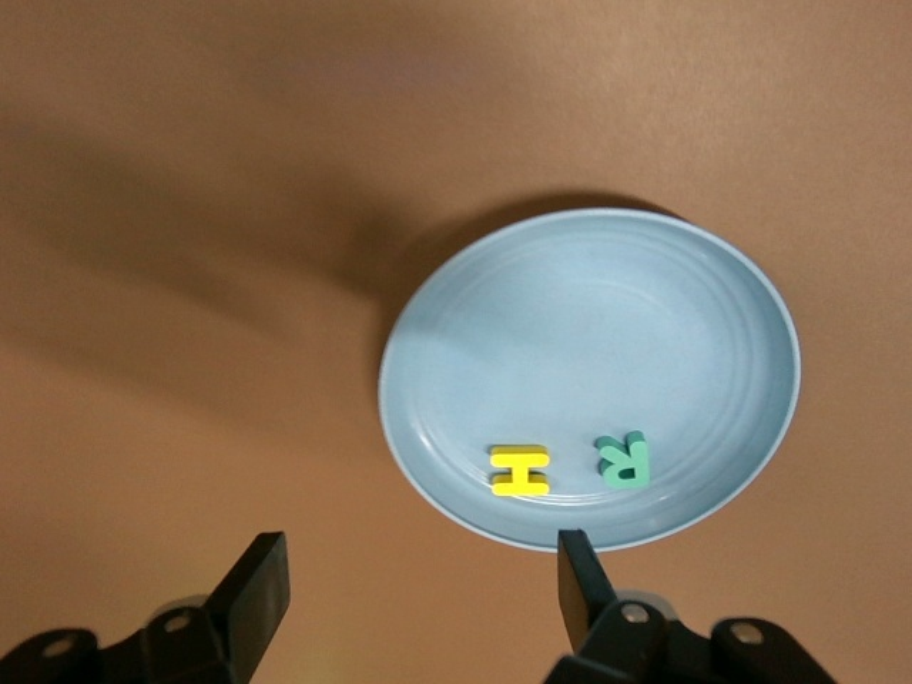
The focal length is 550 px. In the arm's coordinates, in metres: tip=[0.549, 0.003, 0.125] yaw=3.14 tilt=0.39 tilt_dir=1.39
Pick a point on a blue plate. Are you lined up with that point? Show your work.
Blue plate: pixel (470, 334)
Where the gripper would land: (451, 348)
Gap right in the picture ≈ 0.010 m
Gap up in the picture ≈ 0.008 m
Picture right, in the arm's axes = (cos(yaw), sin(yaw)) = (cos(3.14), sin(3.14)) = (-1.000, 0.002)
Picture up, in the arm's axes = (-sin(yaw), cos(yaw)) = (-0.002, -1.000)
Move = gap right × picture right + gap up × picture up = 0.010 × (-1.000, 0.002) + 0.008 × (-0.002, -1.000) = (-0.010, -0.008) m
New position = tip + move = (0.549, 0.003) + (-0.010, -0.008) = (0.539, -0.005) m
Distance to move = √((-0.010)² + (-0.008)²) = 0.013 m
Lined up (within 0.02 m)? 0.013 < 0.02, so yes
